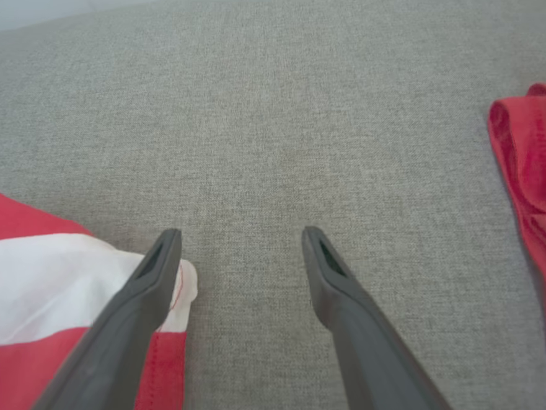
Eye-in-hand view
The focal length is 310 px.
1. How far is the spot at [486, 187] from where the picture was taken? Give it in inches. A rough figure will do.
About 6 inches.
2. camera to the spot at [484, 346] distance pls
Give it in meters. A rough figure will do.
About 0.12 meters.
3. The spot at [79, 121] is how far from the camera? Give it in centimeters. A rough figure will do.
About 19 centimeters.
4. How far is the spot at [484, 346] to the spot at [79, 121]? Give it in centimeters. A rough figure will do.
About 24 centimeters.
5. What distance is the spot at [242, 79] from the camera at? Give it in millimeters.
About 195 millimeters.
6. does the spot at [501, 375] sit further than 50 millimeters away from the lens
Yes.
